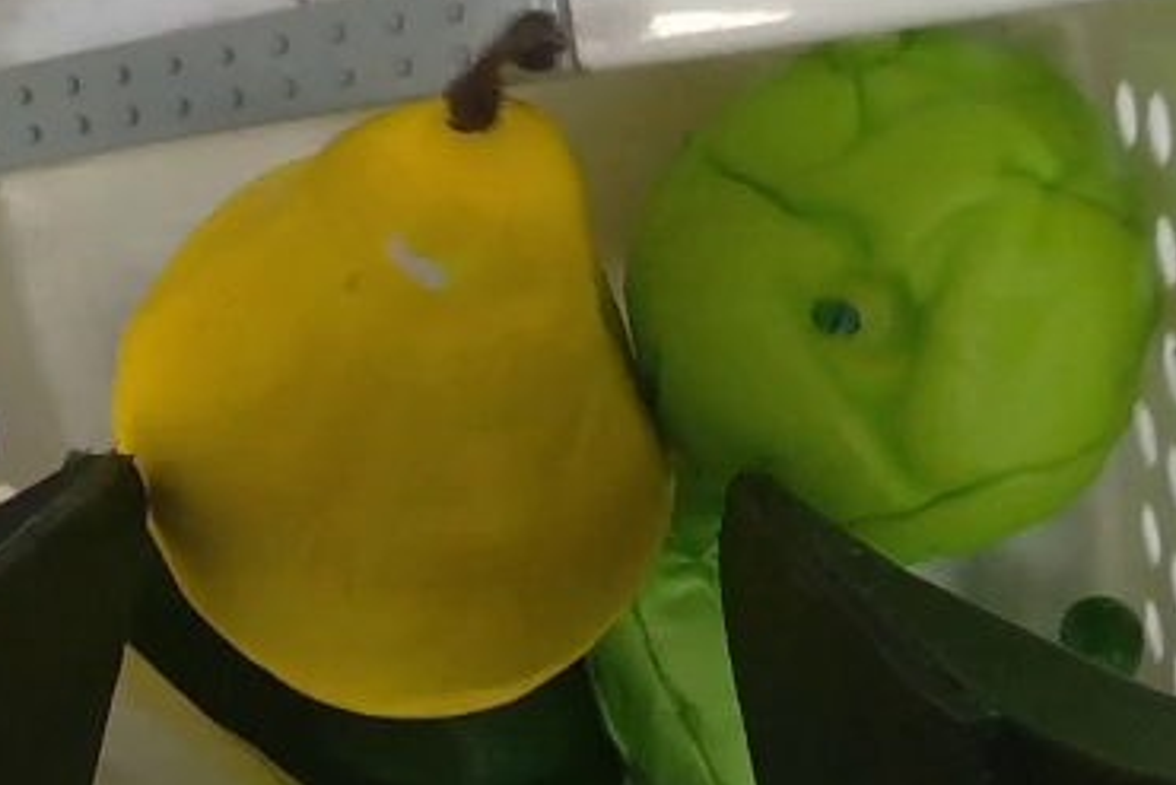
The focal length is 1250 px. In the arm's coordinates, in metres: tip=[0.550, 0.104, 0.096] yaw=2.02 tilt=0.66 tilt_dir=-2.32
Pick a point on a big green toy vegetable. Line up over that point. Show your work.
Big green toy vegetable: at (894, 303)
Going straight down, the gripper lands at: (422, 505)
Offset right in the image: about 0.052 m
Offset up in the image: about 0.027 m
Image right, in the arm's axes = (cos(yaw), sin(yaw)) = (cos(2.02), sin(2.02)) = (-0.434, 0.901)
Image up, in the arm's axes = (-sin(yaw), cos(yaw)) = (-0.901, -0.434)
Move = offset right * image right + offset up * image up = 0.052 * (-0.434, 0.901) + 0.027 * (-0.901, -0.434) = (-0.047, 0.035) m
Target = tip + move = (0.550, 0.104) + (-0.047, 0.035) = (0.503, 0.139) m
Length of the move = sqrt((-0.047)^2 + 0.035^2) = 0.059 m
Lined up already (within 0.02 m)? 0.059 >= 0.02, so no
